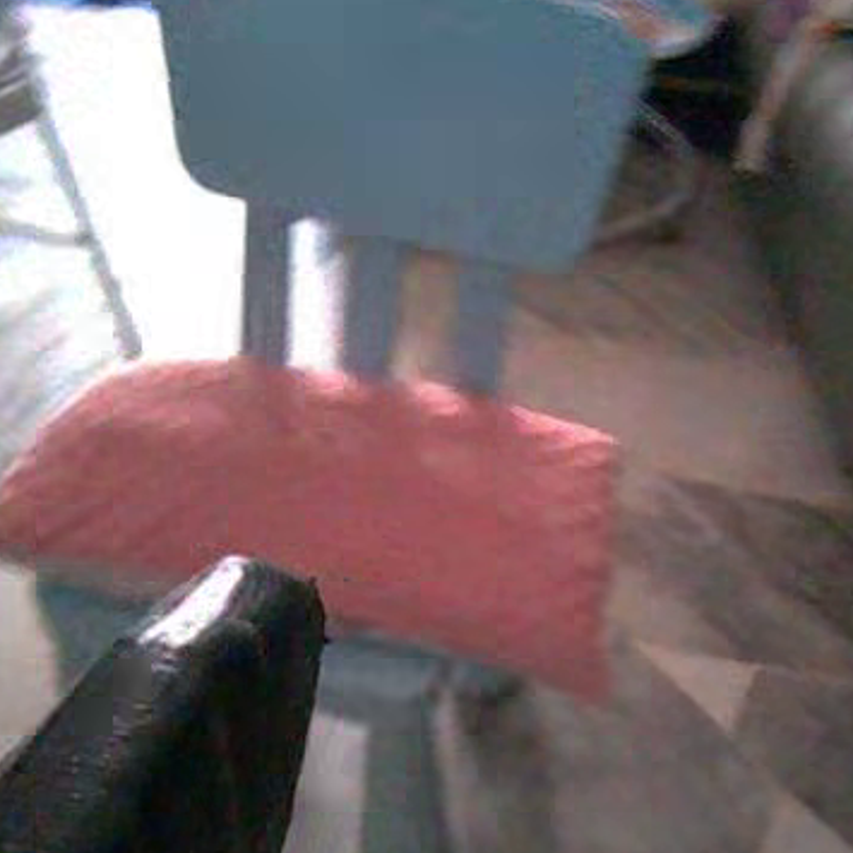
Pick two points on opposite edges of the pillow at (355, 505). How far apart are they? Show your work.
Actual size ≈ 41.0 cm
Edge pixels: (42, 434), (612, 564)
Size in pixels = √((612 − 42)² + (564 − 434)²) = 585 px
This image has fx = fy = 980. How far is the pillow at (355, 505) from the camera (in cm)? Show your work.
Distance from the camera = focal length × actual size / size in pixels = 980 × 41.0 / 585 = 68.7 cm
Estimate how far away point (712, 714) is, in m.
1.037
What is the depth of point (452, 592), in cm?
64.7
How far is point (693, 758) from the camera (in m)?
0.993
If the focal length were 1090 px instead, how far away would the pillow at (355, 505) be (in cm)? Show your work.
Distance from the camera = focal length × actual size / size in pixels = 1090 × 41.0 / 585 = 76.4 cm
